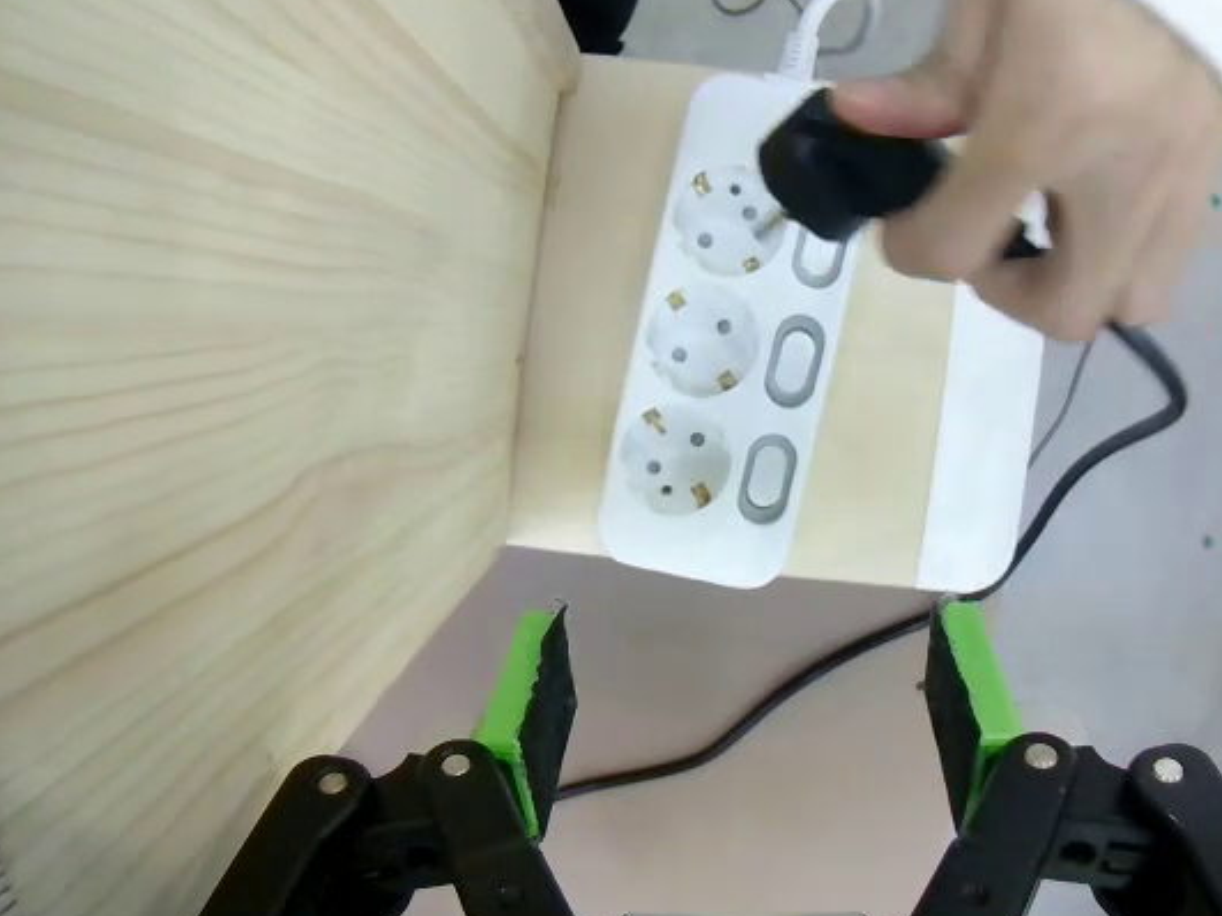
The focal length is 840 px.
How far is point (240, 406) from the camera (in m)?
0.11
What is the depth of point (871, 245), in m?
0.33
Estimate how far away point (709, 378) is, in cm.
28.8
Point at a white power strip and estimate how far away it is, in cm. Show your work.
Location: (723, 394)
Edge pixels: (684, 574), (793, 82)
Apparent size = sqrt((793 - 684)^2 + (574 - 82)^2) = 504 px
Real size ≈ 18.0 cm
Distance from the camera = focal length * real size / apparent size = 840 * 18.0 / 504 = 30.0 cm
